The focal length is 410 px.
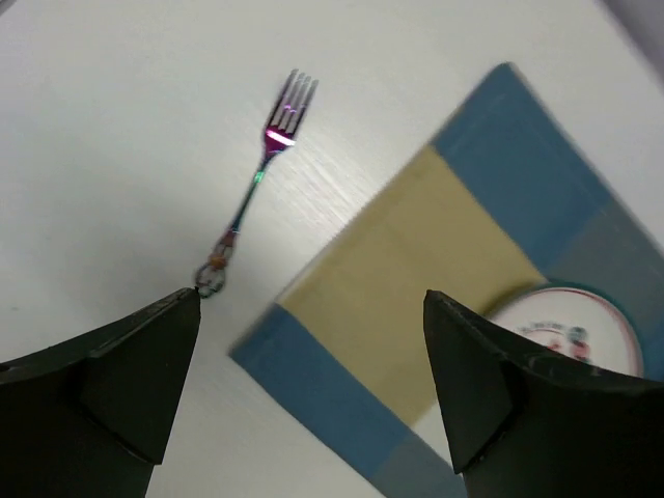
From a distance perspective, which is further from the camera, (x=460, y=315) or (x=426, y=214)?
(x=426, y=214)

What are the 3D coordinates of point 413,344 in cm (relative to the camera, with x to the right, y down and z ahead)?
(8.4, 8.6, 38.2)

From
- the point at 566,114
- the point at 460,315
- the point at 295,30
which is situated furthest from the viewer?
the point at 566,114

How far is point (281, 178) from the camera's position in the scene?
0.35 metres

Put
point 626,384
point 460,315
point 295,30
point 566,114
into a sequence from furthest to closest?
point 566,114, point 295,30, point 460,315, point 626,384

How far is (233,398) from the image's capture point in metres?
0.36

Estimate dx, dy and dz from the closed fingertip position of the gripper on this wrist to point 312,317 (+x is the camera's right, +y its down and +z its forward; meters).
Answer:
(-0.005, 0.041, 0.216)

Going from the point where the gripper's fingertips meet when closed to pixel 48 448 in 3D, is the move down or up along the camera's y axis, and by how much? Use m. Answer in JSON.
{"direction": "down", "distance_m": 0.017}

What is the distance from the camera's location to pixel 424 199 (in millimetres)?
370

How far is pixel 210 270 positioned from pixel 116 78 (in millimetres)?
171

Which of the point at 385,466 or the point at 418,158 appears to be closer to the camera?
the point at 418,158

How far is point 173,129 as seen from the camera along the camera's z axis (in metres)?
0.33

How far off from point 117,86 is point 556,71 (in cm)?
39.0

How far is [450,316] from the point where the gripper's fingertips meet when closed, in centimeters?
5.4

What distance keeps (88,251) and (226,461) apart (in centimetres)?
22.1

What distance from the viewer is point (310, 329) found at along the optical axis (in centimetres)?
36.6

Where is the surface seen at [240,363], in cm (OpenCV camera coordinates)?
(-7.4, 9.8, 35.9)

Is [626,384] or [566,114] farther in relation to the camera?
[566,114]

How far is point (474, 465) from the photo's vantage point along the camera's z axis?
0.319 feet

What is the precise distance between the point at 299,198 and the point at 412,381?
201mm

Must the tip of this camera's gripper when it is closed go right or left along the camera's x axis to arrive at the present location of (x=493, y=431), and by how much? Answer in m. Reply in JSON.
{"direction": "right", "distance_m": 0.041}

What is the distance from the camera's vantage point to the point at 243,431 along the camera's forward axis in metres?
0.37

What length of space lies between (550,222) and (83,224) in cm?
42.1

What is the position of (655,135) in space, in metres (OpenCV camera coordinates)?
(0.331, -0.118, 0.403)

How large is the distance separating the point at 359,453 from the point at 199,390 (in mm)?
162

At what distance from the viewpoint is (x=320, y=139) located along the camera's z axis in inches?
13.82

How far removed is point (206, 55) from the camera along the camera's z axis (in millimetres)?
331
